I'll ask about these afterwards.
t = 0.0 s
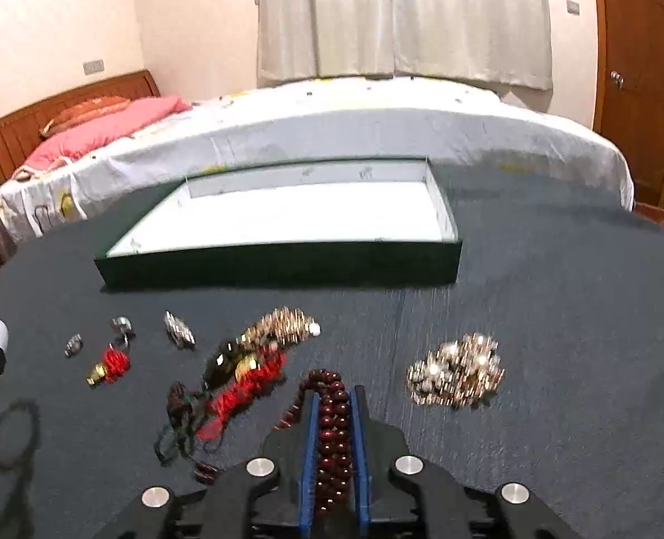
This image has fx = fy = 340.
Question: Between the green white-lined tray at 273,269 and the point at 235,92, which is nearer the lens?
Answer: green white-lined tray at 273,269

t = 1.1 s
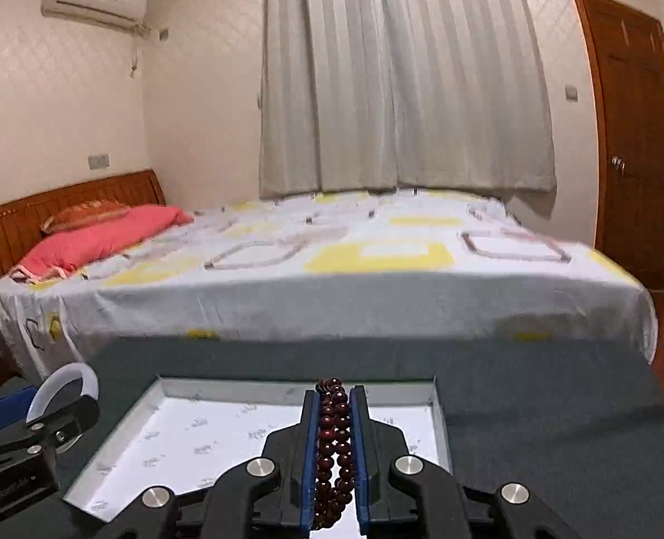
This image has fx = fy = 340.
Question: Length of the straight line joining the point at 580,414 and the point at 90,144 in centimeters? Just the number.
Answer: 237.4

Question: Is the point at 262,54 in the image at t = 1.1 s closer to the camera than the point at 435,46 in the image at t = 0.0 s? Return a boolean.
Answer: false

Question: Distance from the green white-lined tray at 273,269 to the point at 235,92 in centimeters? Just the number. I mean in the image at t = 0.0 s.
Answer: 211.9

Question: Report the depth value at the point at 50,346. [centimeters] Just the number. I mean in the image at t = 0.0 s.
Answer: 23.0

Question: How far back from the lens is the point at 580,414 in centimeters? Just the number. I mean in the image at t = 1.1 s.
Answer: 26.0

